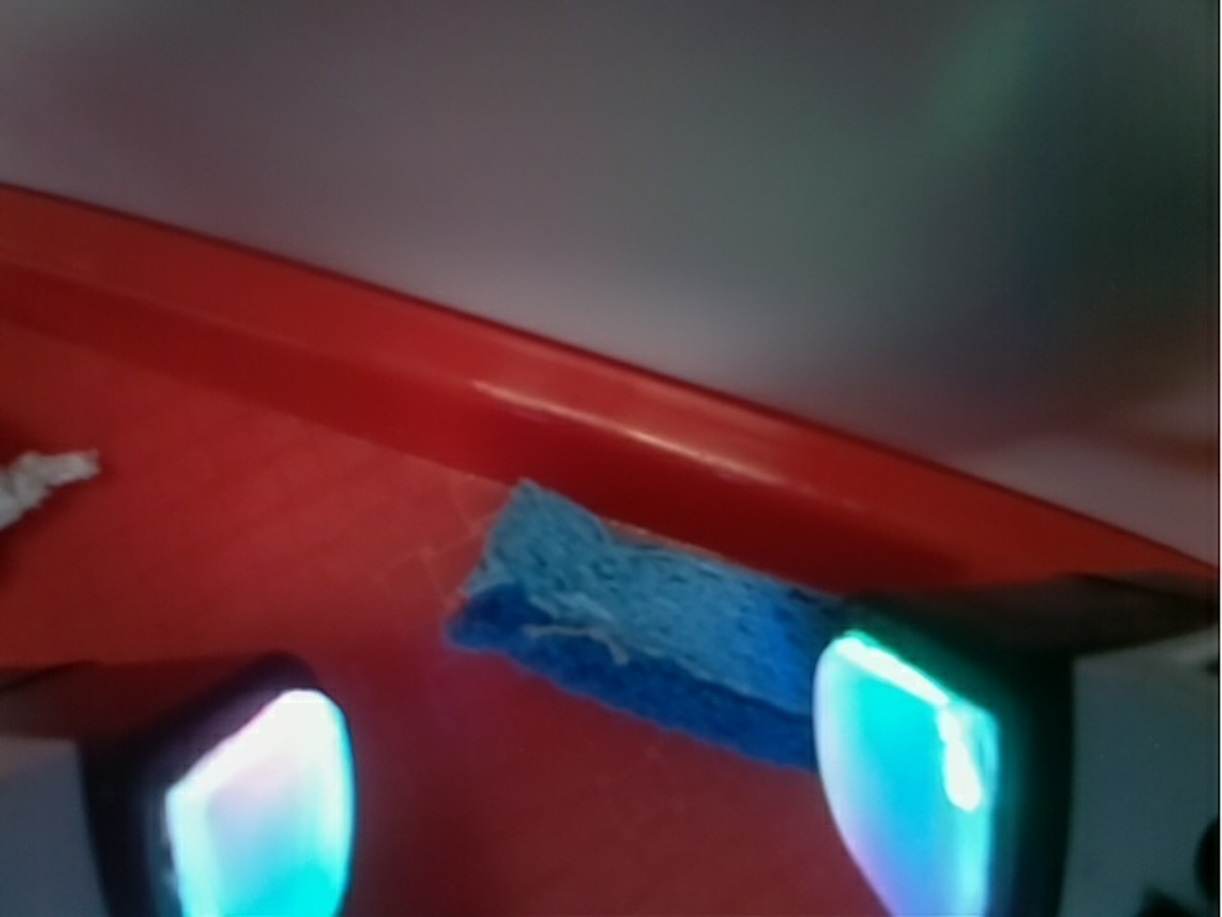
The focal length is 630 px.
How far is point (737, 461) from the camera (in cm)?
9.2
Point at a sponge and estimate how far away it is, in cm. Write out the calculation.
Location: (690, 640)
Endpoints: (481, 561), (810, 686)
Apparent span = sqrt((810 - 481)^2 + (686 - 561)^2) = 352 px
Actual span ≈ 4.3 cm
Distance = focal length * actual span / apparent span = 630 * 4.3 / 352 = 7.7 cm
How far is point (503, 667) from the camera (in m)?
0.10
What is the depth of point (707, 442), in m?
0.09
